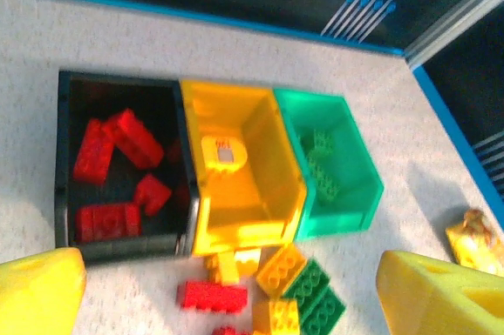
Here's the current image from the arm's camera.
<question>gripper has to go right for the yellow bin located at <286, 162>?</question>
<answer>Yes</answer>
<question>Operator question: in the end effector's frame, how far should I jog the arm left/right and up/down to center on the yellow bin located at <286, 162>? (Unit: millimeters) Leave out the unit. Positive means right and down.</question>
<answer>[63, 119]</answer>
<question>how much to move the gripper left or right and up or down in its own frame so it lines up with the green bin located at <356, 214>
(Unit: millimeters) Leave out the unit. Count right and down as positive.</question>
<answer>[158, 197]</answer>
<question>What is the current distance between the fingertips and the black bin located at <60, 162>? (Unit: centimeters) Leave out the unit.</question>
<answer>23.0</answer>
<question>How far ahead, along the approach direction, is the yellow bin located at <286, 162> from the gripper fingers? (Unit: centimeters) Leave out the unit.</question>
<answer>26.4</answer>
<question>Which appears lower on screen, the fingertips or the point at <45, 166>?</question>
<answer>The fingertips</answer>
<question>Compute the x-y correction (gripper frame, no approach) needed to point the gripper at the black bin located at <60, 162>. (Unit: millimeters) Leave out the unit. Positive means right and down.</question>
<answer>[-139, 67]</answer>
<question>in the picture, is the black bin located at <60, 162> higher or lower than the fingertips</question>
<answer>Higher</answer>
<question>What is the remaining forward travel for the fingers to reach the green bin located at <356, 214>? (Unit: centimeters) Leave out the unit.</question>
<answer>27.2</answer>
